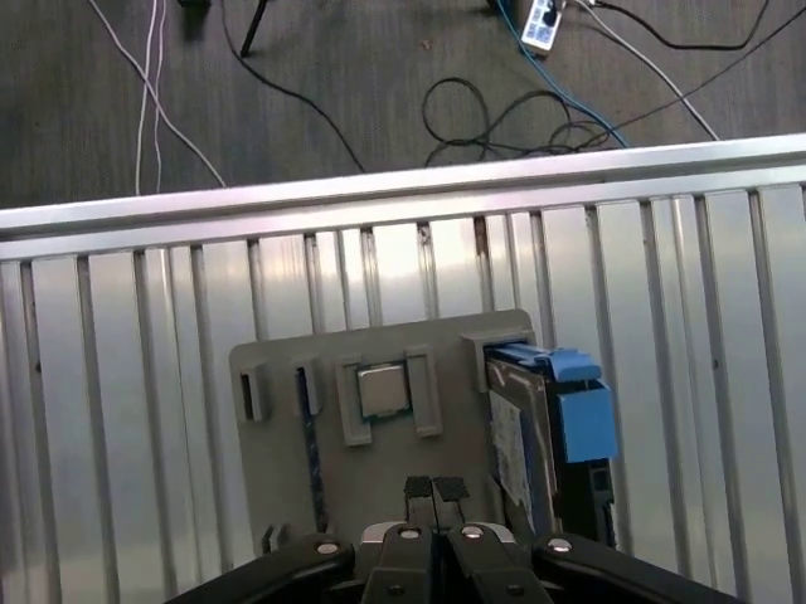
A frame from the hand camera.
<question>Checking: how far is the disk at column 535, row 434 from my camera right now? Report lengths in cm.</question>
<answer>21.2 cm</answer>
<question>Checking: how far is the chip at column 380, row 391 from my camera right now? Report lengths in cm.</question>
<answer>33.1 cm</answer>
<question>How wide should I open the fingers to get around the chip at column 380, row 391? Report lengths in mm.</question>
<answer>32 mm</answer>
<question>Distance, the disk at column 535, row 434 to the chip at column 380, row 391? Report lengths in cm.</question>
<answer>13.8 cm</answer>
